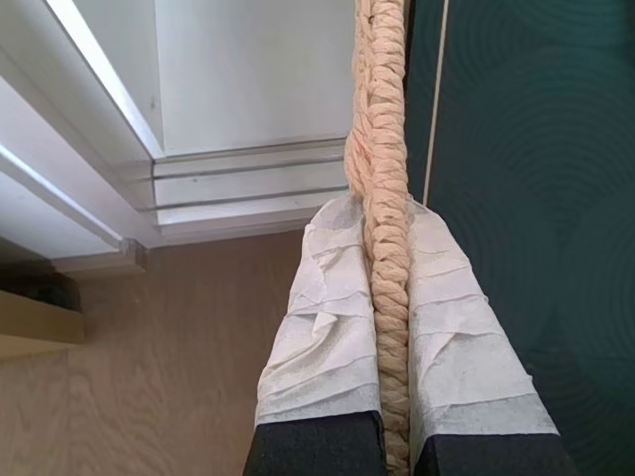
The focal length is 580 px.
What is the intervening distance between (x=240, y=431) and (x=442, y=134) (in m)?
0.656

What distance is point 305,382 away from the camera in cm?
9.1

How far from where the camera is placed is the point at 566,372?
193 millimetres

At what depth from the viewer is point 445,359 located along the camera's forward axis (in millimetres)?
95

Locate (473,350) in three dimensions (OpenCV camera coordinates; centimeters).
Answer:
(2.6, 1.9, 9.6)

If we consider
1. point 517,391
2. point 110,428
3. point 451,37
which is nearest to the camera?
point 517,391

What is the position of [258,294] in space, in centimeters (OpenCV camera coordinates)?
(-8.0, 7.8, 79.3)

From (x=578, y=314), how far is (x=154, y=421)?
26.36 inches

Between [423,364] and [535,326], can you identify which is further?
[535,326]

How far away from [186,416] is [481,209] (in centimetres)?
66.0

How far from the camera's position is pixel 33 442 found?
738 millimetres

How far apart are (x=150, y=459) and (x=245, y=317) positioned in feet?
0.715

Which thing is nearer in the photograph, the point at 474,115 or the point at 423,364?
the point at 423,364

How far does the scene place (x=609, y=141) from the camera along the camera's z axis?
0.192 metres

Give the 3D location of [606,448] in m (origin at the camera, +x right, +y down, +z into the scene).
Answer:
(0.098, 0.072, 0.196)

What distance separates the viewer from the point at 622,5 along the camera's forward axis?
189 millimetres

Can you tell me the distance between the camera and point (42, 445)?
73.6 cm

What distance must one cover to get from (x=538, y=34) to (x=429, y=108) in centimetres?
4.4

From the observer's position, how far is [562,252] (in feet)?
0.628

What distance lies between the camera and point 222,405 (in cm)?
76.5

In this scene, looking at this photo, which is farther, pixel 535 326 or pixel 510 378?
pixel 535 326

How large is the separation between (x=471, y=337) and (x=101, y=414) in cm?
75.1

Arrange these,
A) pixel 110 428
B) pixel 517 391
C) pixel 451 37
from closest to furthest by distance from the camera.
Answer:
pixel 517 391
pixel 451 37
pixel 110 428
